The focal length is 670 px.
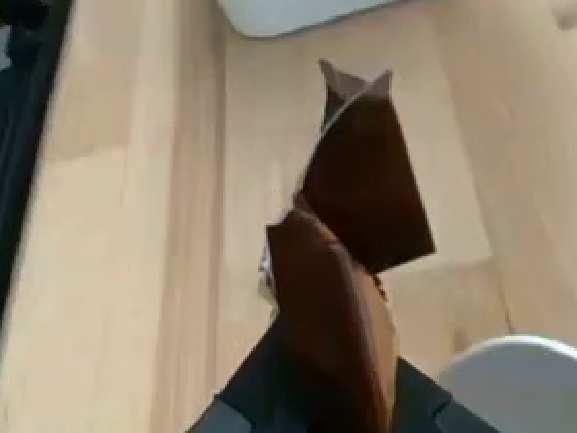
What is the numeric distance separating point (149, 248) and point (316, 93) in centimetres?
9.6

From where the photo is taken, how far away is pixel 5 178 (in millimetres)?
304

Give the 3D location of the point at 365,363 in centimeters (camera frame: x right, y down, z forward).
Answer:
(0.9, 1.7, 7.7)

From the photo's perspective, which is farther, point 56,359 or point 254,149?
point 254,149

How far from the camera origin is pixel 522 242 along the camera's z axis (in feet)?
0.736

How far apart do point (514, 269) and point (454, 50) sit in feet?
0.342

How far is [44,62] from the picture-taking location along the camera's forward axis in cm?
34.8

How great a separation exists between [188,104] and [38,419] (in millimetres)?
151

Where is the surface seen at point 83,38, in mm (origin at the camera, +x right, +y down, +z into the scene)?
(-112, -97, 360)

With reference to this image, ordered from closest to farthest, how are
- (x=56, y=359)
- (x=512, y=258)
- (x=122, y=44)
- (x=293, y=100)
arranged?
1. (x=512, y=258)
2. (x=56, y=359)
3. (x=293, y=100)
4. (x=122, y=44)

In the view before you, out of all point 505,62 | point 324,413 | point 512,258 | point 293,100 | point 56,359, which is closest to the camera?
point 324,413

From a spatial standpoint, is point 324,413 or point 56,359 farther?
point 56,359

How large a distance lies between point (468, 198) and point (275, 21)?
0.418ft

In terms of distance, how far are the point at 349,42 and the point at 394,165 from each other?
218 millimetres

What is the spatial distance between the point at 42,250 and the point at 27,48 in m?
0.133

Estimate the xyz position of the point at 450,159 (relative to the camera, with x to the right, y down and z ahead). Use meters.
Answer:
(0.059, -0.021, 0.250)

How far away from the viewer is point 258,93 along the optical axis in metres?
0.298

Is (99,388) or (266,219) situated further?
(266,219)

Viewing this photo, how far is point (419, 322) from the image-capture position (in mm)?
218

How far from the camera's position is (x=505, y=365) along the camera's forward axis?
12.7 centimetres

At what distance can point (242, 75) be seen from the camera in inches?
12.11

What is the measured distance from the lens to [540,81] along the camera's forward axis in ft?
0.850

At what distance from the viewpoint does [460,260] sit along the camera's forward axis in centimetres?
22.6
